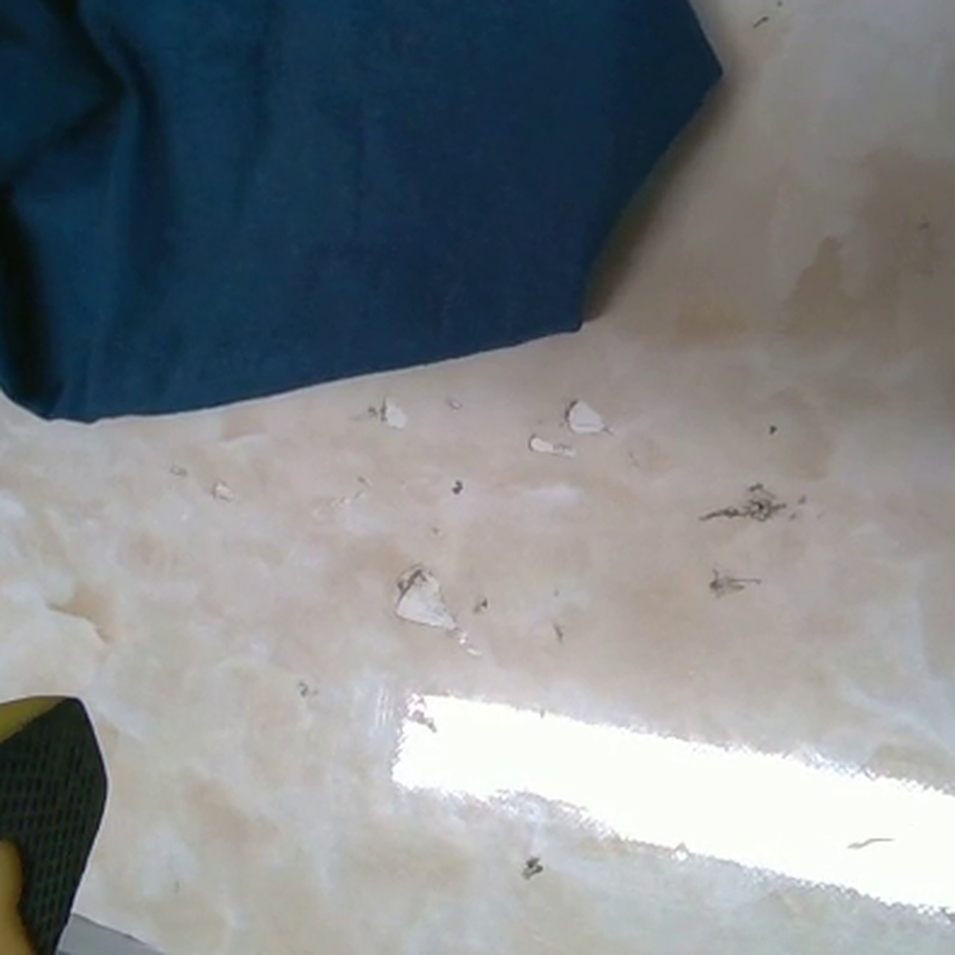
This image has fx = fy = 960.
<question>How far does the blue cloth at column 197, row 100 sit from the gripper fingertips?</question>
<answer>18.2 cm</answer>
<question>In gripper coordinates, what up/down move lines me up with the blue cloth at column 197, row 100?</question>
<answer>up: 3.6 cm</answer>
